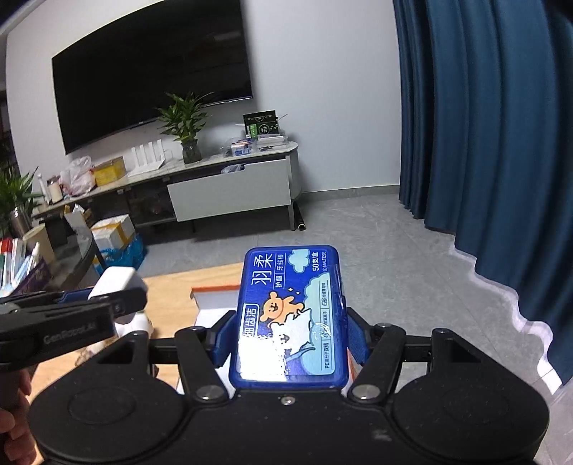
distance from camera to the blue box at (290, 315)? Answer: 12.3 cm.
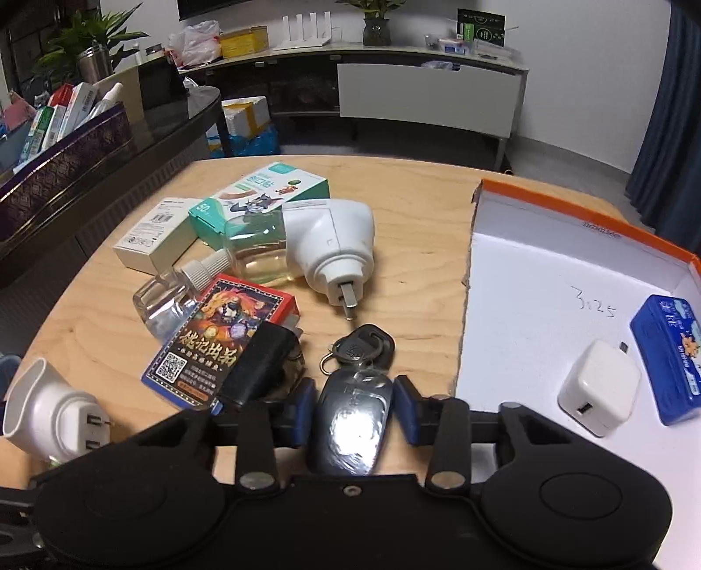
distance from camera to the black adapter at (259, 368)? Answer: 13.9 cm.
